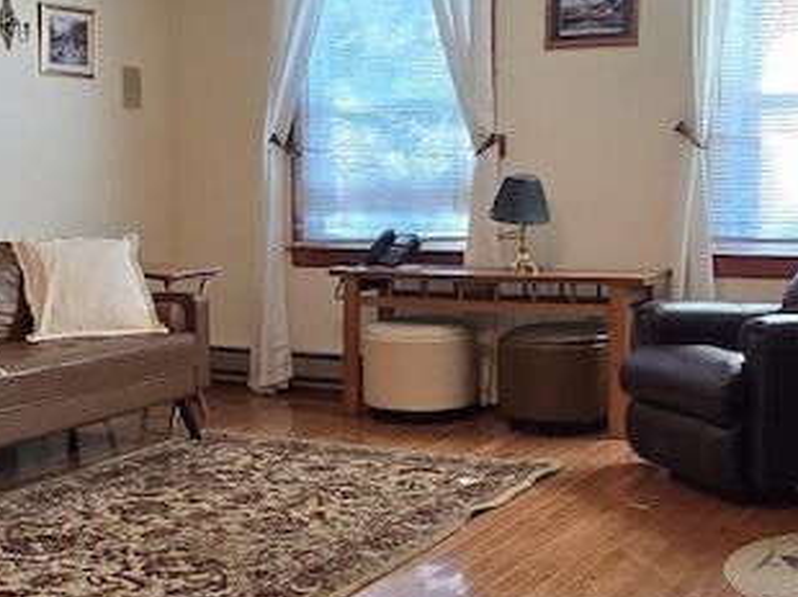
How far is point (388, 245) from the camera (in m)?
6.141
